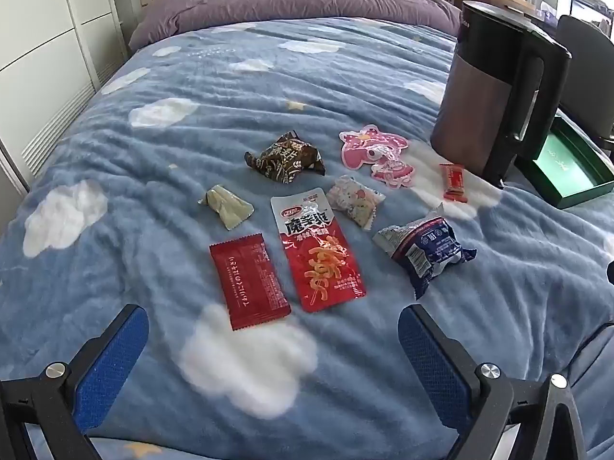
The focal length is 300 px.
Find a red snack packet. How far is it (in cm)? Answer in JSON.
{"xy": [324, 267], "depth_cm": 27.5}
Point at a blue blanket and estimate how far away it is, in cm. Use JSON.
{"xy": [303, 398], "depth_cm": 20.3}
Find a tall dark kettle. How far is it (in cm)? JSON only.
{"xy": [489, 64], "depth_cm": 23.4}
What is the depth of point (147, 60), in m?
0.835
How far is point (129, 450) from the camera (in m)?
0.166
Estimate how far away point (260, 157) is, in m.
0.370
